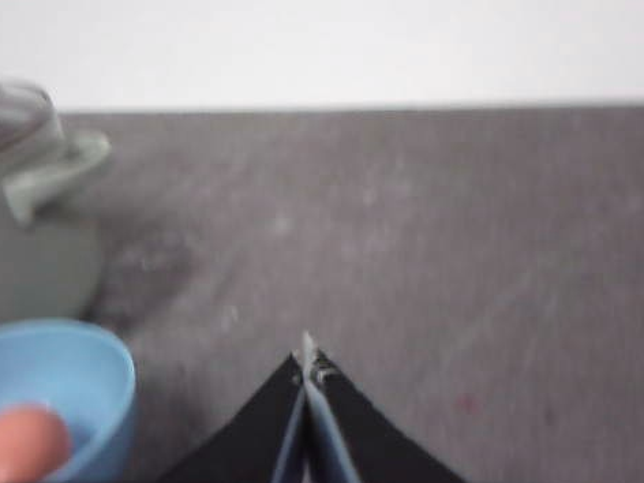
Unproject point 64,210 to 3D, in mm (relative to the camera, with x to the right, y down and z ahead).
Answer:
(-141, -17, 336)

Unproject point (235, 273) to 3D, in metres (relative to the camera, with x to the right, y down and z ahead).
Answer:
(-0.064, 0.024, 0.449)

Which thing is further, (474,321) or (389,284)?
(389,284)

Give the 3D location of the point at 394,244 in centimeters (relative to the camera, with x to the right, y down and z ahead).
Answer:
(5.6, 0.3, 47.0)

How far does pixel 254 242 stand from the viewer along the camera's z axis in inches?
19.35

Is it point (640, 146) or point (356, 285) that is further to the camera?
point (640, 146)

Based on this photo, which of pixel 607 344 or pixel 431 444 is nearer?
pixel 431 444

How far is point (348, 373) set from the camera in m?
0.34

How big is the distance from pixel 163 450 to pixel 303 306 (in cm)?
13.7

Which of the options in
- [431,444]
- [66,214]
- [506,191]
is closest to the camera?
[431,444]

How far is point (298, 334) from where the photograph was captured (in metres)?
0.38

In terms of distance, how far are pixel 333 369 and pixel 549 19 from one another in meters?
0.70

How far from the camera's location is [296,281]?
1.420 feet

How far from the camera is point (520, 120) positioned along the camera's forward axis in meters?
0.70

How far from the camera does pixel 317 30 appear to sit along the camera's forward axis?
0.77m

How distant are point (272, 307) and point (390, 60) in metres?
0.47

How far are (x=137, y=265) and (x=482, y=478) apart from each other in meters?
0.30

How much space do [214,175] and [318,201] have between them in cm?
13.3

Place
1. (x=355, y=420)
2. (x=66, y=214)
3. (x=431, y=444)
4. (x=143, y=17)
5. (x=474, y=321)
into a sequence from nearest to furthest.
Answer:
(x=355, y=420), (x=431, y=444), (x=66, y=214), (x=474, y=321), (x=143, y=17)

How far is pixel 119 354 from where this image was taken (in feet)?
0.91

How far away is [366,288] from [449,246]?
0.08 m

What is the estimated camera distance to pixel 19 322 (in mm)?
321

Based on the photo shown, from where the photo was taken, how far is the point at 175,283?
443mm
